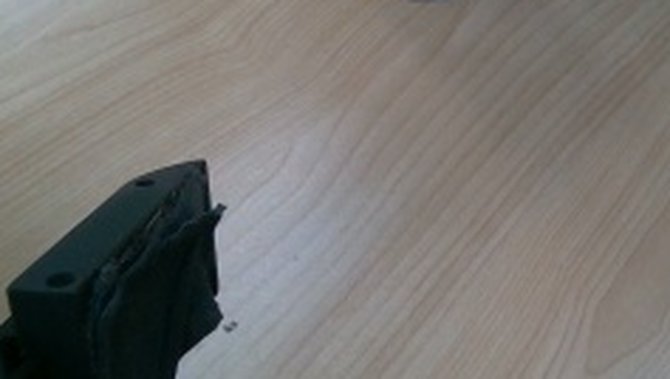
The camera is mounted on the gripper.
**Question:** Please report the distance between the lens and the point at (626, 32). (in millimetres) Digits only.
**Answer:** 268

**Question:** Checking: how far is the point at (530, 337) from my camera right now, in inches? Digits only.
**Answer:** 8.0

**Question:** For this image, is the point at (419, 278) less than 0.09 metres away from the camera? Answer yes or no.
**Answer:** no

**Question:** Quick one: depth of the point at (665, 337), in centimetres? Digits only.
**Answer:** 20.7

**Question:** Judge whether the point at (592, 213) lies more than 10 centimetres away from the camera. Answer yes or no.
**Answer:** yes

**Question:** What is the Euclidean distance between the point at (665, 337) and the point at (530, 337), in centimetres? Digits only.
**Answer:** 5.1

